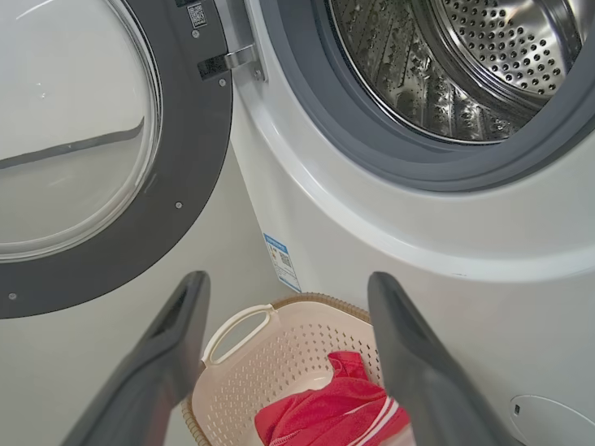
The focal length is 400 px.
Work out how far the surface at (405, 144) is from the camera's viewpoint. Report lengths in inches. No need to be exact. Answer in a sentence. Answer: The distance between the lens and the surface at (405, 144) is 15 inches.
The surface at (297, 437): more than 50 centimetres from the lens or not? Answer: no
